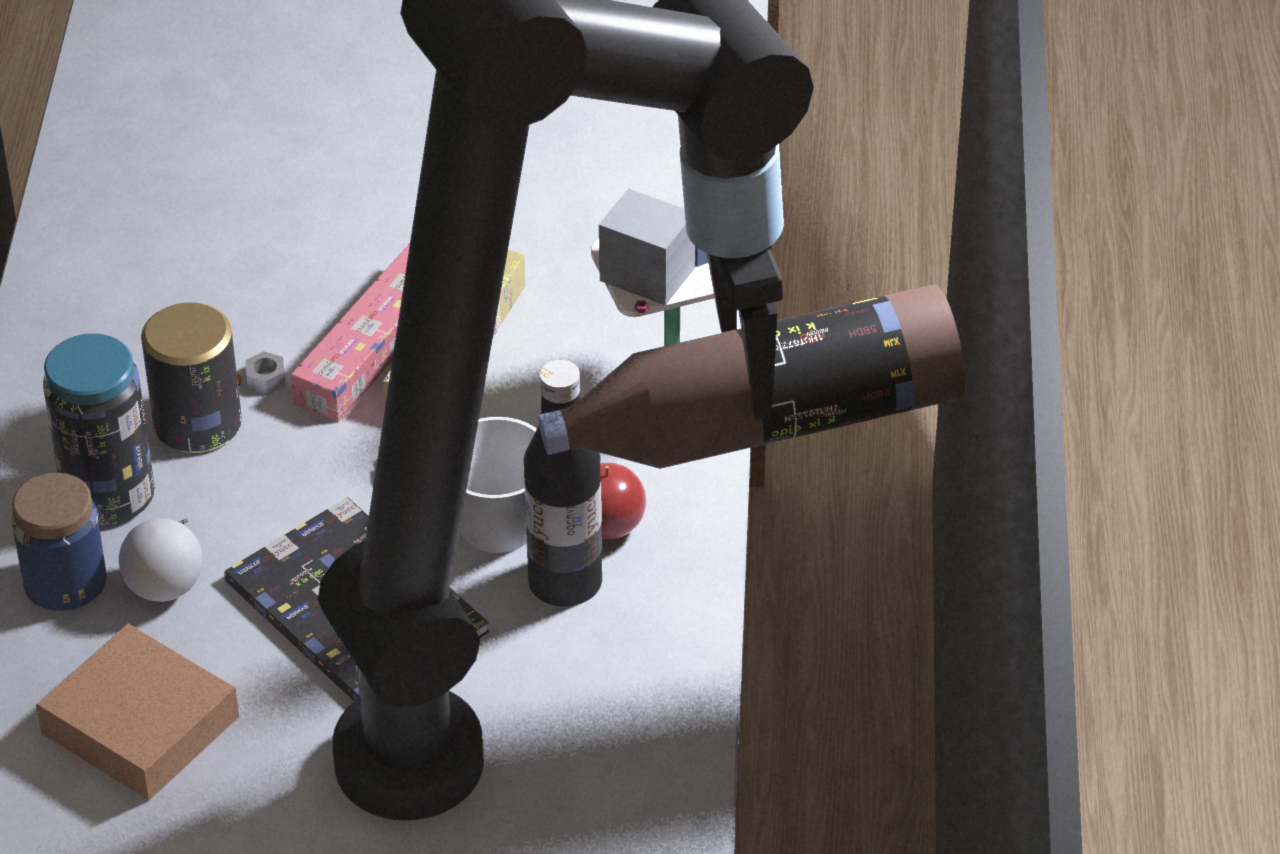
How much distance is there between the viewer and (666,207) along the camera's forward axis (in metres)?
2.903

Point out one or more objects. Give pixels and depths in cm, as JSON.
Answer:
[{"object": "jar", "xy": [100, 423], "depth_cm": 287.0}, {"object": "box", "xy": [353, 348], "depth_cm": 305.4}]

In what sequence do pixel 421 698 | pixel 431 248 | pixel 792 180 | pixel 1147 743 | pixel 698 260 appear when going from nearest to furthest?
pixel 431 248 → pixel 421 698 → pixel 698 260 → pixel 1147 743 → pixel 792 180

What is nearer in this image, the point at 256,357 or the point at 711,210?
the point at 711,210

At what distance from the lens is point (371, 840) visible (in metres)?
2.727

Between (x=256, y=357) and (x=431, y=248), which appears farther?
(x=256, y=357)

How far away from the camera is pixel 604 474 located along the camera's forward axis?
291.6cm

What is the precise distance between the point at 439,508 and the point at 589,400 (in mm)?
168

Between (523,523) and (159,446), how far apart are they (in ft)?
1.091

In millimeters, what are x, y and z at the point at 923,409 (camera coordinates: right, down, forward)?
(334, -21, 4259)

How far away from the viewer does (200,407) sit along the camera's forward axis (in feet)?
9.762

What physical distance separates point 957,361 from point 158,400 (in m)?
0.707

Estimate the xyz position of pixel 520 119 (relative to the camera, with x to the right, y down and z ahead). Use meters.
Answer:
(-0.077, -0.197, 2.322)

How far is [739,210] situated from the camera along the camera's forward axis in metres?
2.513

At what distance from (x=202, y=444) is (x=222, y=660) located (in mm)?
230

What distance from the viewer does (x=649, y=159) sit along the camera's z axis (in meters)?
3.278

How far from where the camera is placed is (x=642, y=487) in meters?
2.928

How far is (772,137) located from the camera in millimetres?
2463
